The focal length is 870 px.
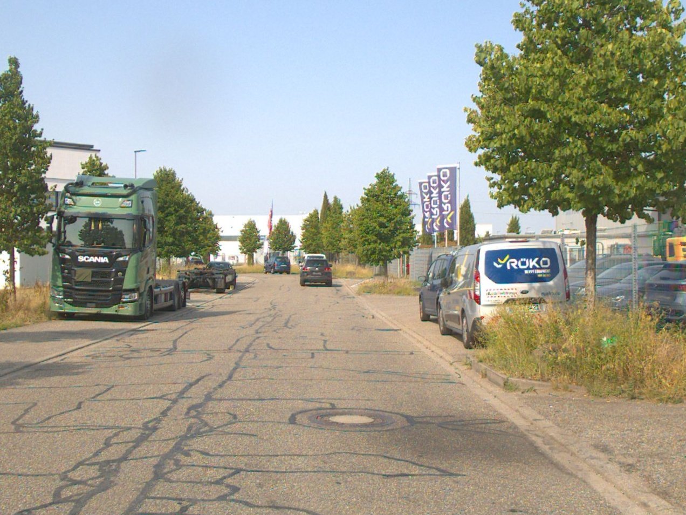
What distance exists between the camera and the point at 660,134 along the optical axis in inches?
387

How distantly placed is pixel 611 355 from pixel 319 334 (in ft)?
31.6

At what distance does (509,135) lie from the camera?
1049 centimetres

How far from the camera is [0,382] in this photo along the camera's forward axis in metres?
11.6

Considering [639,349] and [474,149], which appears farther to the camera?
[474,149]

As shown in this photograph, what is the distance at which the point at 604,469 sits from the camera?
6512 millimetres

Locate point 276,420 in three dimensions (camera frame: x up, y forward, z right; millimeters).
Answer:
(-1475, 8287, -628)

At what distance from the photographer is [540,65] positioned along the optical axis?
11.6 m

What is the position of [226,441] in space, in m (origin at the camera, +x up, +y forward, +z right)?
(-1.47, 7.31, -0.98)

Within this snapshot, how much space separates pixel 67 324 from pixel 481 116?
14304mm

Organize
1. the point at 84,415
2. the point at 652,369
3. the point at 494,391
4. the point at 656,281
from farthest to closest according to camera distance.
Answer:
the point at 656,281 → the point at 494,391 → the point at 652,369 → the point at 84,415

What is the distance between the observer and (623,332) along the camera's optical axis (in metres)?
9.85

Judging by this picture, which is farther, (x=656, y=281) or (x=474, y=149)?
(x=656, y=281)

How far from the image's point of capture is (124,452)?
270 inches

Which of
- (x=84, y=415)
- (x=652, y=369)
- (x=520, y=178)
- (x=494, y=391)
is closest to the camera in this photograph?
(x=84, y=415)

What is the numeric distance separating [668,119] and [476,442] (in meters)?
4.38

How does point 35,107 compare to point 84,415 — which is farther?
point 35,107

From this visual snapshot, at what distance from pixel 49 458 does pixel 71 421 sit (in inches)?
67.6

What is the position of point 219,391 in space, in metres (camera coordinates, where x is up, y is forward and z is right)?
(-1.48, 10.06, -1.44)

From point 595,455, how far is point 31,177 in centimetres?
1824

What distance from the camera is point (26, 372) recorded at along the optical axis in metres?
12.6

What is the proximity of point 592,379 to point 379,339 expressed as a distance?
8.07 metres

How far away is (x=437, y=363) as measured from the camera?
13.4 meters
